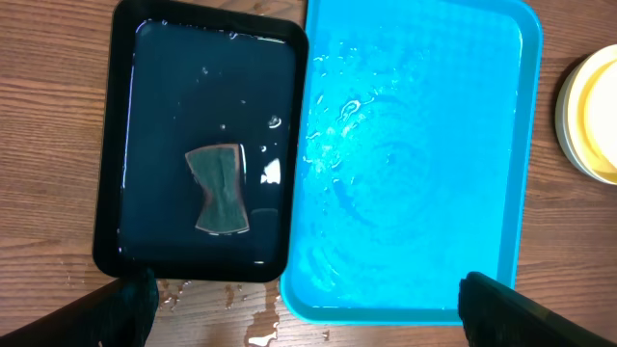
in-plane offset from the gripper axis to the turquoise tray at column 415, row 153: 5 inches right / 3 inches down
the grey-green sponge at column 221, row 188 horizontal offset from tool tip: 4 inches left
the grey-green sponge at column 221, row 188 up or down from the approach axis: down
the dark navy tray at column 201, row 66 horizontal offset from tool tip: 5 inches left
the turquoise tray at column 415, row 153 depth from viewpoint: 15 inches
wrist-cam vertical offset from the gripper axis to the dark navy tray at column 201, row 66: 1 inch up
